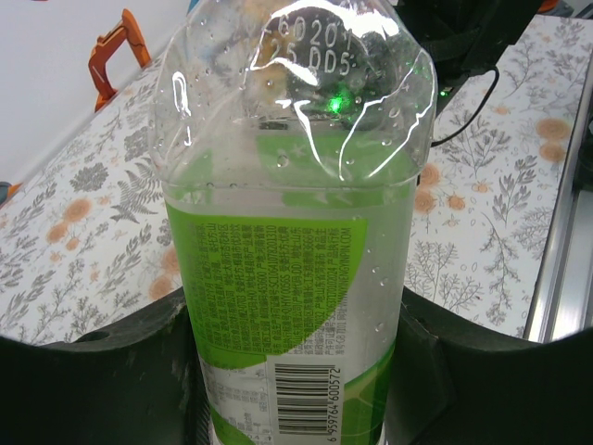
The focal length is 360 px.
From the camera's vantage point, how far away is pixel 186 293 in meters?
0.085

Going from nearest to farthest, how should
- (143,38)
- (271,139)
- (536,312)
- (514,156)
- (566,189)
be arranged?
(271,139)
(536,312)
(566,189)
(514,156)
(143,38)

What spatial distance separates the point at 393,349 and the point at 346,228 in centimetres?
4.2

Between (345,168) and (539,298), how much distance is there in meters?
0.390

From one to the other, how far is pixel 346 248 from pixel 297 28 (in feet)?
0.146

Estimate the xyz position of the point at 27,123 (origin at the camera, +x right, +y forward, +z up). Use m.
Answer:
(-0.435, 0.587, 0.163)

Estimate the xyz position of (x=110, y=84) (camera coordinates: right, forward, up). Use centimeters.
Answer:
(-35.0, 69.1, 26.6)

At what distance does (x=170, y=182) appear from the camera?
7.1cm

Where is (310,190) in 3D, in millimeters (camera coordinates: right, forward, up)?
(3, 65, 6)

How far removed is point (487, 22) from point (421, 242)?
25.2cm

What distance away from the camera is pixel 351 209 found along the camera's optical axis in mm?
66

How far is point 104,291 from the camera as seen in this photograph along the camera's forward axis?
1.463 ft

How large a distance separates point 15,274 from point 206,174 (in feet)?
1.813

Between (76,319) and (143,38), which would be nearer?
(76,319)

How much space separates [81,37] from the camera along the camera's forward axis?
0.616 m

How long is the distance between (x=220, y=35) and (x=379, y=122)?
37 mm

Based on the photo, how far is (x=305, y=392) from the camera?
0.086 meters

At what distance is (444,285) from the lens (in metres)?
0.382

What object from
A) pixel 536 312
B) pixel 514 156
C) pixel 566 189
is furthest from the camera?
pixel 514 156

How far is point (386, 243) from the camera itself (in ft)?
0.239

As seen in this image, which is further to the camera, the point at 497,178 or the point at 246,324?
the point at 497,178

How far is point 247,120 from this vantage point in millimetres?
69

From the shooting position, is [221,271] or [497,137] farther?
[497,137]
